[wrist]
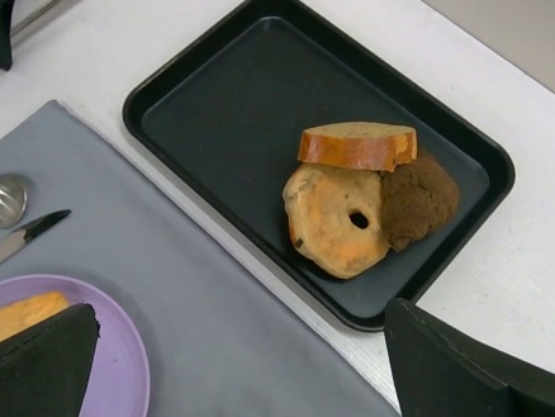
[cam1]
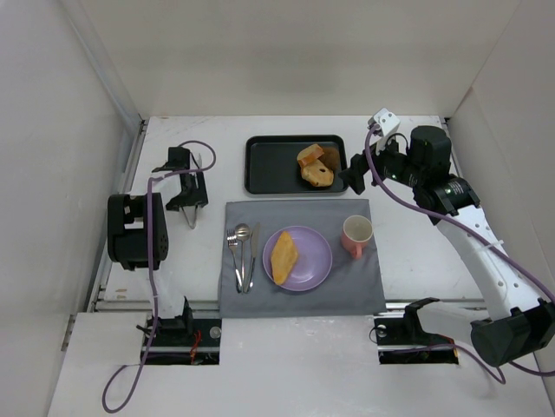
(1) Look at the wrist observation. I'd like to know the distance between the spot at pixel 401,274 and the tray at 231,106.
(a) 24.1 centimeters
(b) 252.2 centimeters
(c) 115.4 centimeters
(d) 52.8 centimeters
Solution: (a)
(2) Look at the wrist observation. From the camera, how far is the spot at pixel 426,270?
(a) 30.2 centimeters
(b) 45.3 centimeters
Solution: (b)
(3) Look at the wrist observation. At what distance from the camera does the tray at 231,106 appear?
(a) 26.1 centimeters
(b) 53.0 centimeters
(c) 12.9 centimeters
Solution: (b)
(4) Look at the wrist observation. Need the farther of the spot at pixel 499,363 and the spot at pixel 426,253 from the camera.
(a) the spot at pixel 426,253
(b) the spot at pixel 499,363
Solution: (a)
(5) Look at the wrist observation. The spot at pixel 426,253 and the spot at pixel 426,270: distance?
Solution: 2.3 centimeters.
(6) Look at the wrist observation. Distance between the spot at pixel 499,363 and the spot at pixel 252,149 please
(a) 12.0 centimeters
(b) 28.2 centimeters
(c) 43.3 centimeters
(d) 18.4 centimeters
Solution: (c)
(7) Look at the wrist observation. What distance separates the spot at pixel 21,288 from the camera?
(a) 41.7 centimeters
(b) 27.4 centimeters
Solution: (a)
